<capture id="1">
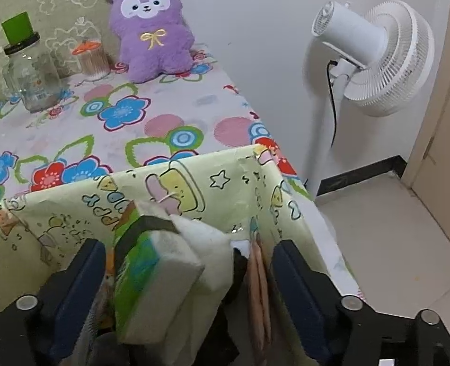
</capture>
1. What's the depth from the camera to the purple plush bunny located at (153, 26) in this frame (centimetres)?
about 43.9 cm
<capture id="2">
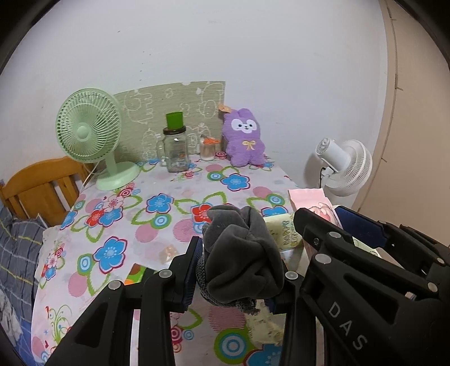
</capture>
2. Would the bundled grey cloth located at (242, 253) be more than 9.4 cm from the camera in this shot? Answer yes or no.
no
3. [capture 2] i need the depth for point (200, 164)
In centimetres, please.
about 58.5 cm
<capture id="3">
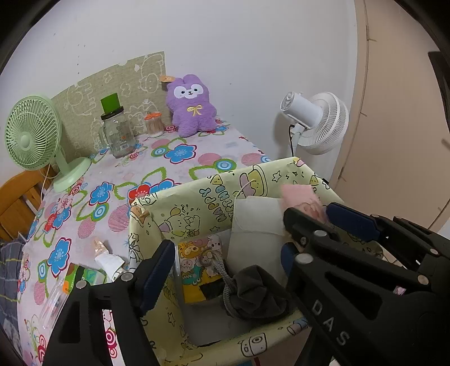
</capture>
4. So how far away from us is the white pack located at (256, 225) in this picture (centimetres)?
about 16.1 cm
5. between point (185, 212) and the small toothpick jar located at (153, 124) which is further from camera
the small toothpick jar located at (153, 124)
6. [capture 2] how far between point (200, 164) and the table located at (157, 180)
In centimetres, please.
about 15.9 cm
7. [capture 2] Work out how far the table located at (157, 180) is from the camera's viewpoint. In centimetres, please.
about 50.3 cm
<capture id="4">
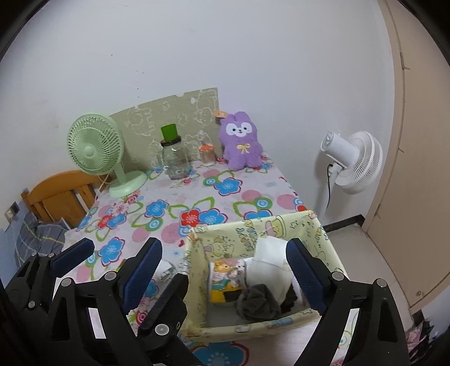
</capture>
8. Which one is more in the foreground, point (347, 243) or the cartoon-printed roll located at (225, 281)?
the cartoon-printed roll located at (225, 281)
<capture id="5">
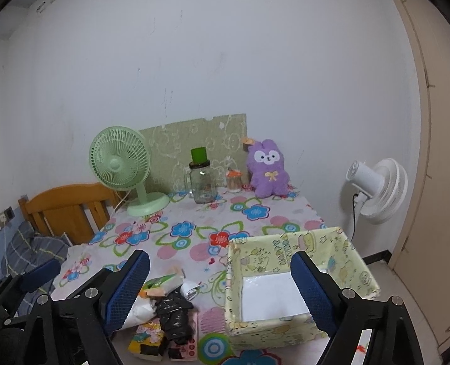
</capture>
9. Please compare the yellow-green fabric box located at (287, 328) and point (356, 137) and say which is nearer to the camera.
the yellow-green fabric box located at (287, 328)
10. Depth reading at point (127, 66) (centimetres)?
about 61.0 cm
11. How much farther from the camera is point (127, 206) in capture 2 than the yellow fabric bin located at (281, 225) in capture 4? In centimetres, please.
15.1 cm
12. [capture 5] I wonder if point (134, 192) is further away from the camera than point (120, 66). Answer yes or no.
yes
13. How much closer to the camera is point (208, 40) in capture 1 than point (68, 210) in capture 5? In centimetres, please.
17.2 cm
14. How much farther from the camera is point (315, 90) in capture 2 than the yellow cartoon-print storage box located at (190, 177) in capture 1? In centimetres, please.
41.6 cm
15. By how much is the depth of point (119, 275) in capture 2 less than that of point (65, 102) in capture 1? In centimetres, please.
21.4 cm
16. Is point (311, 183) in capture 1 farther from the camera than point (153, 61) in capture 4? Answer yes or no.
yes
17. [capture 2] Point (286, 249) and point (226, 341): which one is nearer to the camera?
point (226, 341)
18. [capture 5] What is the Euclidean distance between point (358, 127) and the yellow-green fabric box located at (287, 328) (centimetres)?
about 88.0 cm
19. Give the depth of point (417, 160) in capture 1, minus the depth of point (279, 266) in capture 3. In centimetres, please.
94.0 cm
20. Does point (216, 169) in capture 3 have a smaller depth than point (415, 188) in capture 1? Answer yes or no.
yes
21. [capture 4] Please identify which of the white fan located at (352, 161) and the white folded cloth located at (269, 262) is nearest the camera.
the white folded cloth
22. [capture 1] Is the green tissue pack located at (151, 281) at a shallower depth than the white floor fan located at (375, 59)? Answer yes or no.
yes
